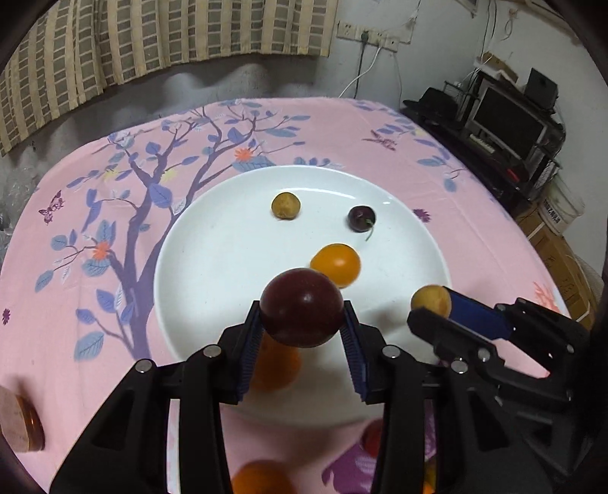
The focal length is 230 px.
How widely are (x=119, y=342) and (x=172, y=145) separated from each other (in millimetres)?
300

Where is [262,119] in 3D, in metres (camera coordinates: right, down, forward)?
(-0.070, -0.242, 0.381)

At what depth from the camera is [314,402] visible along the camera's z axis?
132 mm

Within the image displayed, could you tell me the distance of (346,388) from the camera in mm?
145

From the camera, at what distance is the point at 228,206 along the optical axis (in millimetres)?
230

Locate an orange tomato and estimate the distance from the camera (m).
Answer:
(336, 265), 0.176 m

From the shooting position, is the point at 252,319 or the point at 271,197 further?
the point at 271,197

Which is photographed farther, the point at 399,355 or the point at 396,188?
the point at 396,188

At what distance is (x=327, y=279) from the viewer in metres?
0.115

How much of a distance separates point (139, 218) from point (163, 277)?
11.5 centimetres

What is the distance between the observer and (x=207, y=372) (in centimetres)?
6.5

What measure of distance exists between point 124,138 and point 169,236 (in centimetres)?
34.0

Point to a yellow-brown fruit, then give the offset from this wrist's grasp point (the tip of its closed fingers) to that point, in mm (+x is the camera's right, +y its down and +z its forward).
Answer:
(285,206), offset (-15, -79, 99)

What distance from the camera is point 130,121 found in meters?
0.611

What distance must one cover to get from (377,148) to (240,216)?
28.0 cm

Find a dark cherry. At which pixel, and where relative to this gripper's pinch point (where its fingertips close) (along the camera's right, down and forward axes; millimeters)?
(361,217), offset (61, -68, 97)

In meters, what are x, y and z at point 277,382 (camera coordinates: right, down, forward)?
(-0.014, 0.080, 0.125)

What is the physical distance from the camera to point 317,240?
0.759 ft

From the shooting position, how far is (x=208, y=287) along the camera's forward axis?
0.613 ft

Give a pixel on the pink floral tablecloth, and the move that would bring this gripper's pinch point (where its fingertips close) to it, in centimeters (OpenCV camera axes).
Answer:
(114, 213), offset (-23.3, -8.1, 9.1)

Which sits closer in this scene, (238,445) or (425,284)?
(238,445)

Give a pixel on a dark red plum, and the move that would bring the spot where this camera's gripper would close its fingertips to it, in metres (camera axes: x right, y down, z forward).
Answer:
(301, 308), offset (0.001, -0.010, -0.031)
